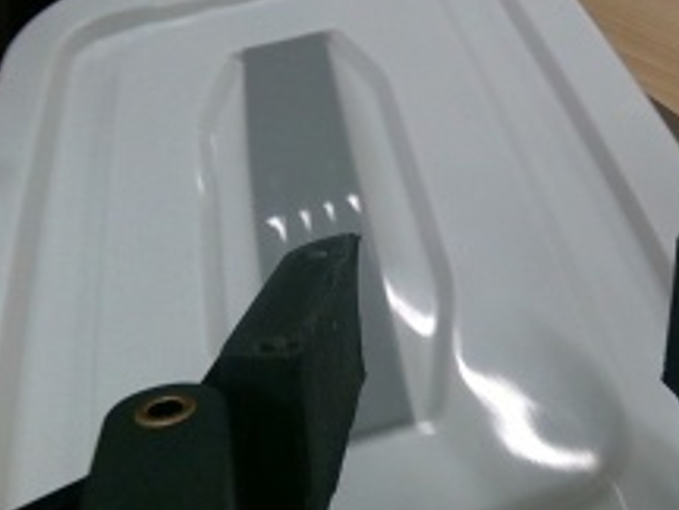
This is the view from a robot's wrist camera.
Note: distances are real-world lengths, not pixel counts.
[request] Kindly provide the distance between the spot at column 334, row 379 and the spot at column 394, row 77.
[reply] 12.8 cm
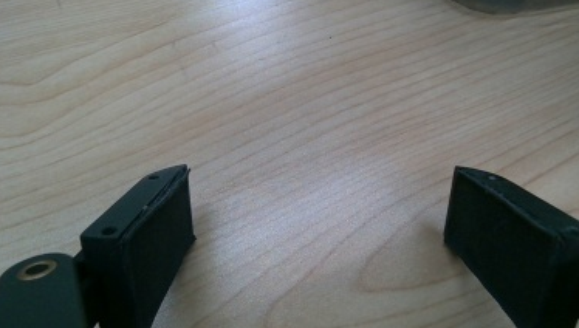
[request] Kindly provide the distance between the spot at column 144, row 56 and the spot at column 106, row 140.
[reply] 4.2 cm
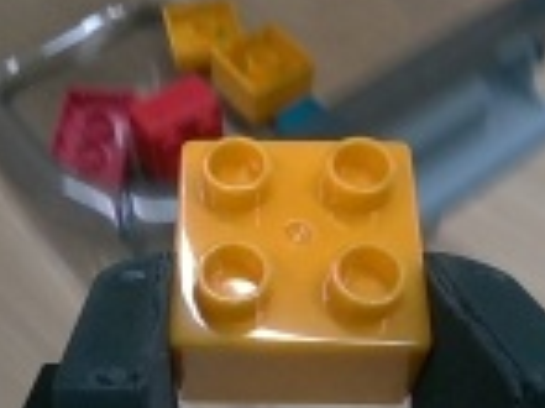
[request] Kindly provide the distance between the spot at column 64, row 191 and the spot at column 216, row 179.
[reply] 6.3 cm
